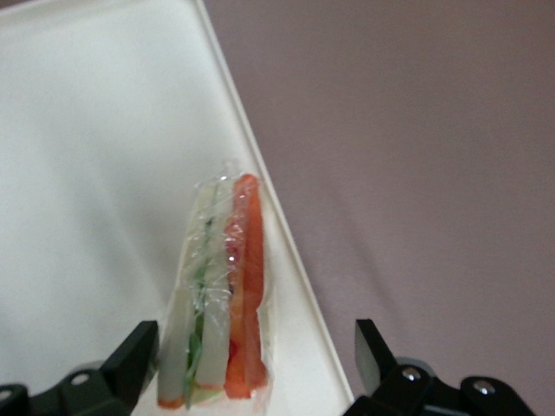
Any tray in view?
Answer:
Yes.
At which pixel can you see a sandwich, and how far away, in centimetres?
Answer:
(218, 299), 16.5 centimetres
